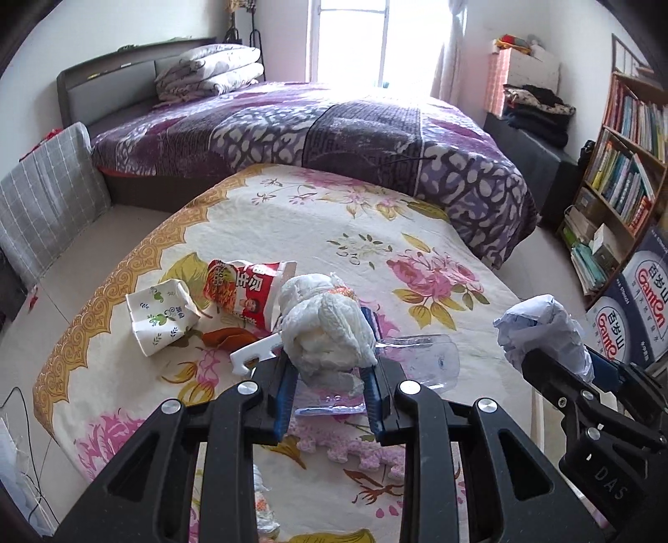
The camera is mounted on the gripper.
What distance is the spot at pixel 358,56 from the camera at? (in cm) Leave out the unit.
180.8

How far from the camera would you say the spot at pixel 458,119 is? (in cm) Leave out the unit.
80.4

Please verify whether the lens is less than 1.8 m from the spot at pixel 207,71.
Yes.

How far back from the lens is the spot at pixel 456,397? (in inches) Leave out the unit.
8.6

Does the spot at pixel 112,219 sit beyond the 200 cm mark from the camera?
No.

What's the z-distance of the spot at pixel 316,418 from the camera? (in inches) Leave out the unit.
8.2

